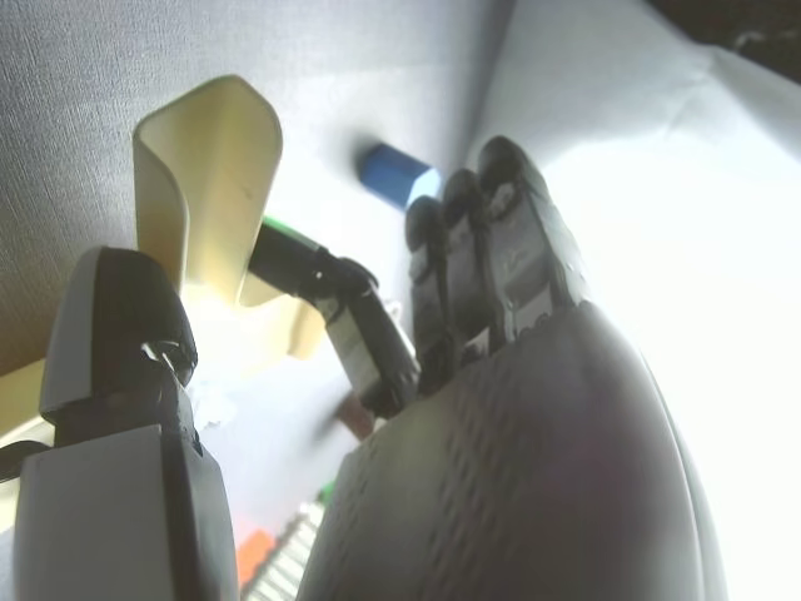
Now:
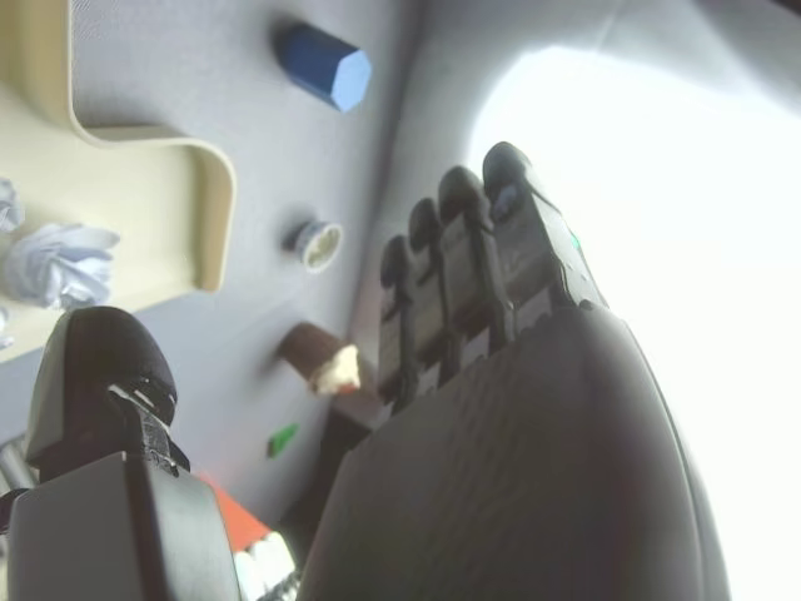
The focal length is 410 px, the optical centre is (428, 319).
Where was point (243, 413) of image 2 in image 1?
[299, 472]
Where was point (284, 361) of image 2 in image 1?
[339, 421]
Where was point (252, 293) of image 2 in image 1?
[318, 367]
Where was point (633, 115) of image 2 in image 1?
[687, 209]
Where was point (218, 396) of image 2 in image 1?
[281, 459]
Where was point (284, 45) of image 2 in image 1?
[365, 167]
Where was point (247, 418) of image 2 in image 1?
[302, 476]
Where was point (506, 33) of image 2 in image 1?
[560, 132]
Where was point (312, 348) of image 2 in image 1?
[366, 411]
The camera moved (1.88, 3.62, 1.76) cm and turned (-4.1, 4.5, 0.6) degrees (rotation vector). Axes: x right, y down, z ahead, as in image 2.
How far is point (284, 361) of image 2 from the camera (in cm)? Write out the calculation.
In image 1: (339, 421)
Lens distortion: small
With the camera's turn undone = (339, 421) rotated by (4.1, -4.5, -0.6) degrees = (307, 393)
Shift in y = 393 - 361 = 32 px
Pixels from centre = 393 - 319 = 74 px
Depth = (focal length · move down - pixels from centre · move ahead) / shift = (410 · 3.62 - 74 · 1.76) / 32 = (1484.2 - 130.24) / 32 = 1353.96 / 32 = 42.3 cm
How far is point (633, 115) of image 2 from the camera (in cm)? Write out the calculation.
In image 1: (687, 209)
Lens distortion: small
With the camera's turn undone = (687, 209) rotated by (4.1, -4.5, -0.6) degrees = (648, 180)
Shift in y = 180 - 115 = 65 px
Pixels from centre = 180 - 319 = -139 px
Depth = (focal length · move down - pixels from centre · move ahead) / shift = (410 · 3.62 - (-139) · 1.76) / 65 = (1484.2 - (-244.64)) / 65 = 1728.84 / 65 = 26.6 cm
